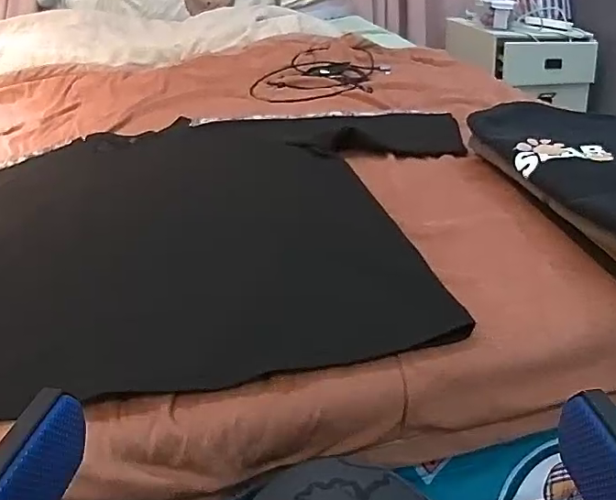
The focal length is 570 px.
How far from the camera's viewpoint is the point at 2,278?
0.492 metres

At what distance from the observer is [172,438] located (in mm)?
371

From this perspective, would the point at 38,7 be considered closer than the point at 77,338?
No

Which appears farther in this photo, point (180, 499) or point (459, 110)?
point (459, 110)

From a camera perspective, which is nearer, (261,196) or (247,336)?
(247,336)

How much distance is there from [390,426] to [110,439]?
0.201m

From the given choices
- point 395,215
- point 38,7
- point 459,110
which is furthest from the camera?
point 38,7

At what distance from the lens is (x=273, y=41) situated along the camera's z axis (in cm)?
125.2

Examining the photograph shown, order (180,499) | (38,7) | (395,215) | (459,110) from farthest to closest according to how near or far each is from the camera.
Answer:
(38,7) → (459,110) → (395,215) → (180,499)

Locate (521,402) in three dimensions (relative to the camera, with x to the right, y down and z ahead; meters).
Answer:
(0.170, 0.124, 0.425)

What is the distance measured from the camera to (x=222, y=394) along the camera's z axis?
0.384m

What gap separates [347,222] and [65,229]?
298 millimetres

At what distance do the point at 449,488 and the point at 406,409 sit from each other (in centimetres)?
8.7

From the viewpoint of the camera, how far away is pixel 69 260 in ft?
1.703

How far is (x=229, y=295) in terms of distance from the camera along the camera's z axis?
1.513 ft

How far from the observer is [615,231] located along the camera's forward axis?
1.402 feet

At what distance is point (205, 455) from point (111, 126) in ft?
2.415

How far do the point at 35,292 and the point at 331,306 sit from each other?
0.869ft

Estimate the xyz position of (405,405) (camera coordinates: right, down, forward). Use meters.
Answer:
(0.070, 0.114, 0.401)

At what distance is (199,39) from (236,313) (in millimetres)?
1060

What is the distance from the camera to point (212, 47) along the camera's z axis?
128.8 centimetres

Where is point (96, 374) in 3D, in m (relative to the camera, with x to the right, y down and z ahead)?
(-0.152, 0.090, 0.384)

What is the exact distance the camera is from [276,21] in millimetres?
1330
